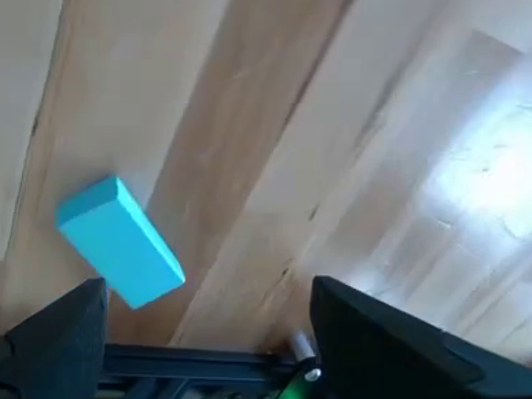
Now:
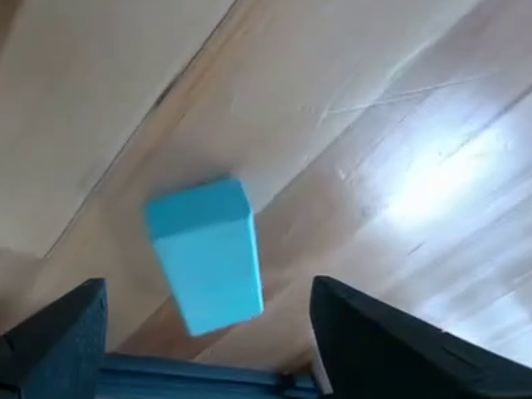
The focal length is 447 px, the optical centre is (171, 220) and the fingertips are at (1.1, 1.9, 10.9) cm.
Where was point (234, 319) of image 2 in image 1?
[163, 290]
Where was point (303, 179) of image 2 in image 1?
[170, 168]
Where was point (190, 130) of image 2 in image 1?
[65, 145]
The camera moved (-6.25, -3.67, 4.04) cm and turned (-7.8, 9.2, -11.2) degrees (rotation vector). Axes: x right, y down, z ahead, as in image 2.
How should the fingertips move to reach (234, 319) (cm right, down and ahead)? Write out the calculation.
Same point in image 1: (163, 290)
Lens distortion: small
With the camera's turn undone = (163, 290) rotated by (7.8, -9.2, 11.2) degrees = (84, 220)
Shift in x = 84 - 234 = -150 px
Pixels from centre = 84 - 171 = -87 px
Depth = (focal length × move right - pixels from centre × move ahead) / shift = (447 × (-6.25) - (-87) × 4.04) / (-150) = (-2793.75 - (-351.48)) / (-150) = -2442.27 / (-150) = 16.3 cm
Right of the camera = (x - centre x) × depth / focal length = (234 - 171) × 16.3 / 447 = 2.3 cm
Down from the camera = (y - centre y) × depth / focal length = (319 - 220) × 16.3 / 447 = 3.6 cm
Offset = (right, down, depth) - fingertips = (2.3, 3.6, 16.3) - (1.1, 1.9, 10.9) = (1.2, 1.7, 5.4) cm
Between the fingers? no
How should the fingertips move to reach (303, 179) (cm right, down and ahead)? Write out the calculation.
Same point in image 1: (170, 168)
Lens distortion: small
With the camera's turn undone = (170, 168) rotated by (7.8, -9.2, 11.2) degrees = (114, 98)
Shift in x = 114 - 303 = -189 px
Pixels from centre = 114 - 171 = -57 px
Depth = (focal length × move right - pixels from centre × move ahead) / shift = (447 × (-6.25) - (-57) × 4.04) / (-189) = (-2793.75 - (-230.28)) / (-189) = -2563.47 / (-189) = 13.6 cm
Right of the camera = (x - centre x) × depth / focal length = (303 - 171) × 13.6 / 447 = 4.0 cm
Down from the camera = (y - centre y) × depth / focal length = (179 - 220) × 13.6 / 447 = -1.2 cm
Offset = (right, down, depth) - fingertips = (4.0, -1.2, 13.6) - (1.1, 1.9, 10.9) = (2.9, -3.1, 2.7) cm
Between the fingers? no
